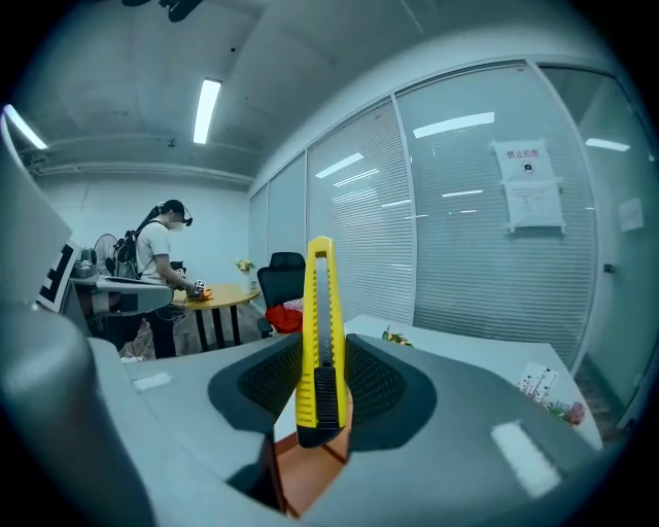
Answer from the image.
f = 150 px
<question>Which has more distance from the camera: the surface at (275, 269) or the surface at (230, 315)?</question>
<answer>surface at (230, 315)</answer>
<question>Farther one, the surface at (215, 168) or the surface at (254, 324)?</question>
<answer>surface at (215, 168)</answer>
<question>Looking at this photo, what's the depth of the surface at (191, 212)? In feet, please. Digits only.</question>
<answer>8.1</answer>
